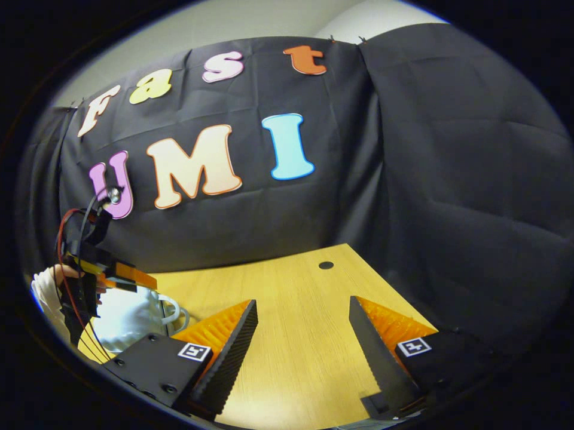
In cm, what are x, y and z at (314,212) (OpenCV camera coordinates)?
(11.8, -1.0, 80.5)

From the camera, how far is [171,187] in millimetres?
668

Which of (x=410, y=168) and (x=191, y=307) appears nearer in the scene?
(x=191, y=307)

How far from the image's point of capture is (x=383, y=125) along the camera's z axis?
0.765m

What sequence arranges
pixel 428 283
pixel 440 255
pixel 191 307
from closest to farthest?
pixel 191 307 → pixel 440 255 → pixel 428 283

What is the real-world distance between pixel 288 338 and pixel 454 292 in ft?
2.372

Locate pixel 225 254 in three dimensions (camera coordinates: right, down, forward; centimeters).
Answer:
(-26.5, 19.1, 77.4)

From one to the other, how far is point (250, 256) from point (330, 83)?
1049mm

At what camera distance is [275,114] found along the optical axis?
734mm

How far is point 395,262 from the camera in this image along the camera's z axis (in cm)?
89.9

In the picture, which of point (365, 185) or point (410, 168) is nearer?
point (410, 168)

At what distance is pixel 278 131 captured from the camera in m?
0.738

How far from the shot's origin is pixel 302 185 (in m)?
0.772

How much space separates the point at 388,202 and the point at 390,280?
1.710ft

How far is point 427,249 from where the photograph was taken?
66.6 centimetres

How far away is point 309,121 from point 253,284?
0.795 meters

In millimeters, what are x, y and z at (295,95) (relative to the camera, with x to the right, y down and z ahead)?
(24, -643, 736)

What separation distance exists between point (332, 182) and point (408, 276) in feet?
2.248

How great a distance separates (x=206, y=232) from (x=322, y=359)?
2.158 ft

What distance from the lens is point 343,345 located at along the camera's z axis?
0.317 m

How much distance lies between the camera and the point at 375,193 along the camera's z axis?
0.854 m

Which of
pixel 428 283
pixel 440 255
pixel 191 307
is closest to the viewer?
pixel 191 307
